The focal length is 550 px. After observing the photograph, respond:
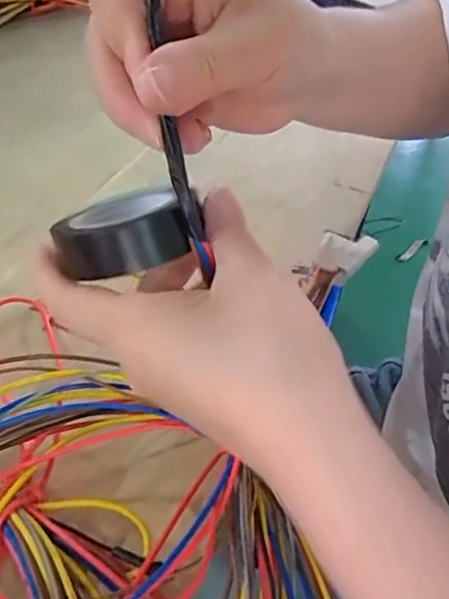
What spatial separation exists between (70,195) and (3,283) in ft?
0.28

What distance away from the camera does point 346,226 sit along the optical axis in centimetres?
38.2

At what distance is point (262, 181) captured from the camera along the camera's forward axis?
1.299 feet

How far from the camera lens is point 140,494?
25.3 centimetres

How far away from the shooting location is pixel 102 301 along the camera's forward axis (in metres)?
0.20

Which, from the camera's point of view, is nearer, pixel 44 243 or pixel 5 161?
pixel 44 243

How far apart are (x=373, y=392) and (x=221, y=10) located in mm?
321

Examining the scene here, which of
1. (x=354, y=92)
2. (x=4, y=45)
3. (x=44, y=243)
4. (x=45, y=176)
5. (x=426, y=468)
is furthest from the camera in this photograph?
(x=4, y=45)

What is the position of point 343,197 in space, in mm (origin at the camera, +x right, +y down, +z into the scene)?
(88, -76, 400)

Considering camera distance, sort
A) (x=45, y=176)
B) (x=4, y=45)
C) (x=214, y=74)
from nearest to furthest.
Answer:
(x=214, y=74)
(x=45, y=176)
(x=4, y=45)

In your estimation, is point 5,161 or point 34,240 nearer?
point 34,240

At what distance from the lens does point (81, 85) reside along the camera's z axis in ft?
1.50

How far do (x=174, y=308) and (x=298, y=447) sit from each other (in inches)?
2.52

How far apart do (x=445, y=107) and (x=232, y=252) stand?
0.23 meters

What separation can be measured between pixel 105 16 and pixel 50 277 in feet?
0.32

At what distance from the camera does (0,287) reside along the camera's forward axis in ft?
1.07

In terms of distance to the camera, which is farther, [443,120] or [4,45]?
[4,45]

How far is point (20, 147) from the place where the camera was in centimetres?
41.0

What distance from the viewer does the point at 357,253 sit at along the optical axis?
29.6 cm

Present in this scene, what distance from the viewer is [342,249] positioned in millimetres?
304

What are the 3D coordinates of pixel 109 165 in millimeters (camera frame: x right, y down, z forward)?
(-82, -96, 398)

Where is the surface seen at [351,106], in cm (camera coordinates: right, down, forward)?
(6.7, -10.2, 28.2)

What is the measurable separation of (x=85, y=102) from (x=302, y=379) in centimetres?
34.6
